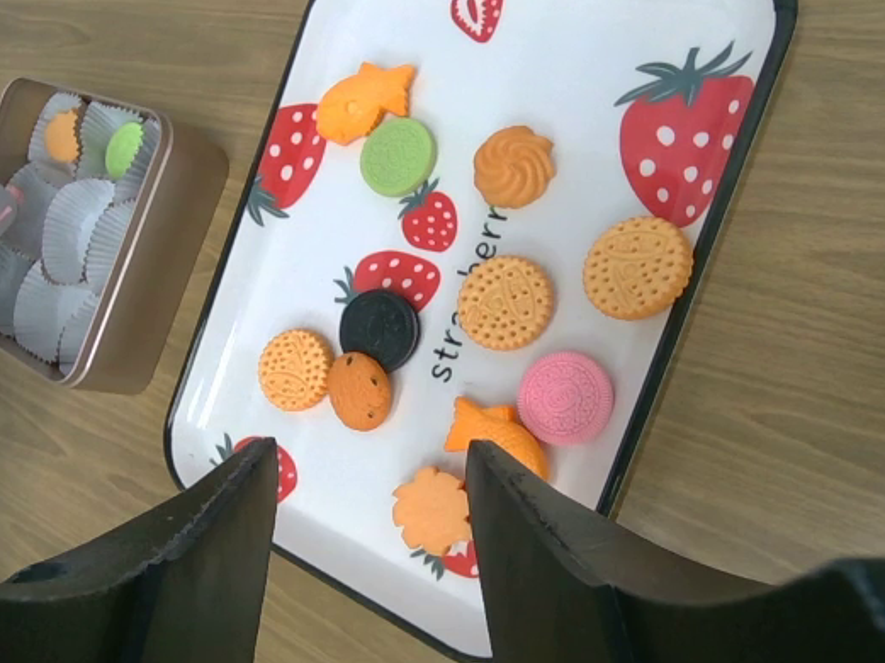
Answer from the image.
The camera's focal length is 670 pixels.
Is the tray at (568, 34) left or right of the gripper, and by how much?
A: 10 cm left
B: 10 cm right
B

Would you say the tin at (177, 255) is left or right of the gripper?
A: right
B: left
B

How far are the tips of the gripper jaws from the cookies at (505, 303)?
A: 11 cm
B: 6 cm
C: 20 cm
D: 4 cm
C

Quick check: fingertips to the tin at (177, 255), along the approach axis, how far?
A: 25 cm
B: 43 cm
A

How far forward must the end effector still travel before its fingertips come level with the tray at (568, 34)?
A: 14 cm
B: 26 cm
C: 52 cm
B

